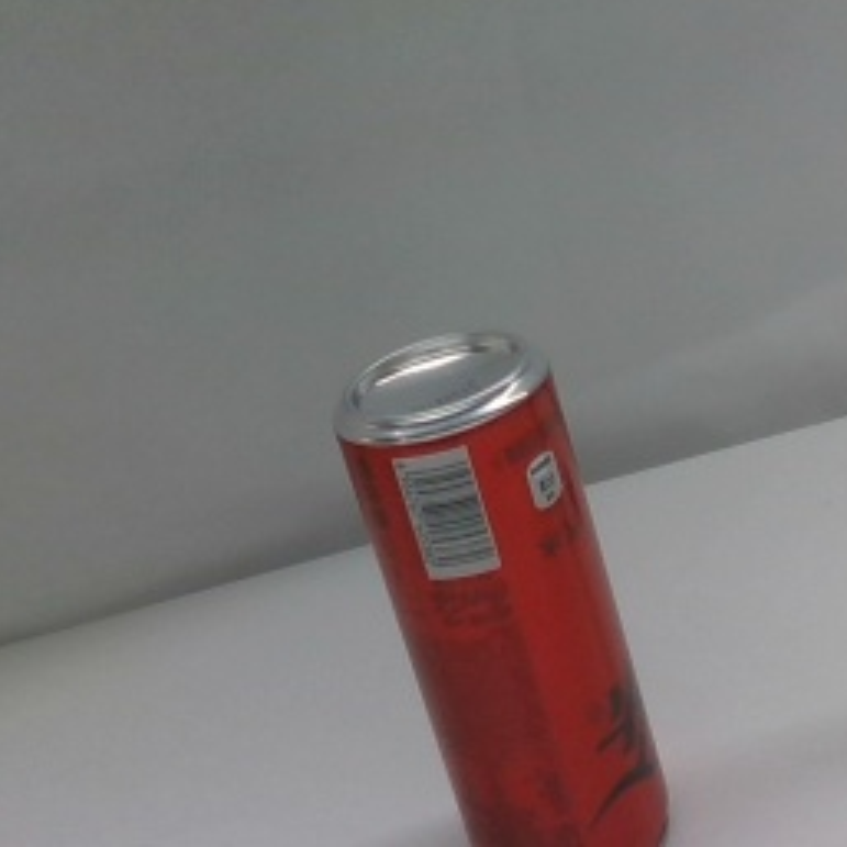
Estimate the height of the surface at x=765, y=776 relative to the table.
0.0 cm
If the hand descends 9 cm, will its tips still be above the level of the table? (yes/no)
yes
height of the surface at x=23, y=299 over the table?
13.5 cm
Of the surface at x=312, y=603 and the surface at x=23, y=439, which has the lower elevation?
the surface at x=312, y=603
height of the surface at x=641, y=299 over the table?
6.1 cm
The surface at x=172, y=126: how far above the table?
18.4 cm
